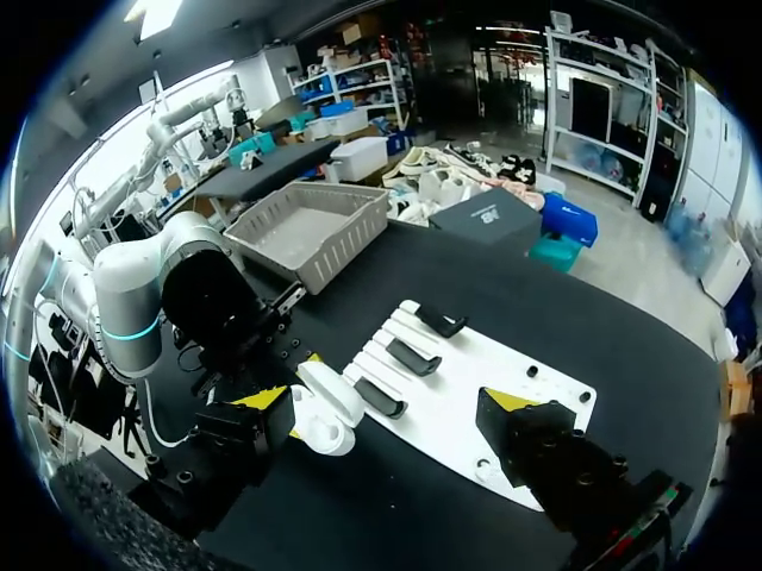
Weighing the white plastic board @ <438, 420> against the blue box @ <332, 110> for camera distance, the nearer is the white plastic board.
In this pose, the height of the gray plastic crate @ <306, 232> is 3.3 inches.
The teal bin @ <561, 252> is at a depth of 38.2 inches.
